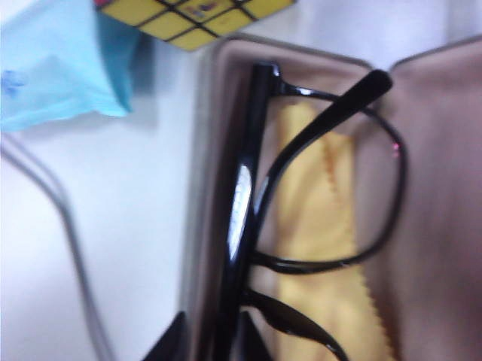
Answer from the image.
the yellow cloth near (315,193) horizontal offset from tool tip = 34 millimeters right
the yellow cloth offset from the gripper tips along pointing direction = 44 millimeters
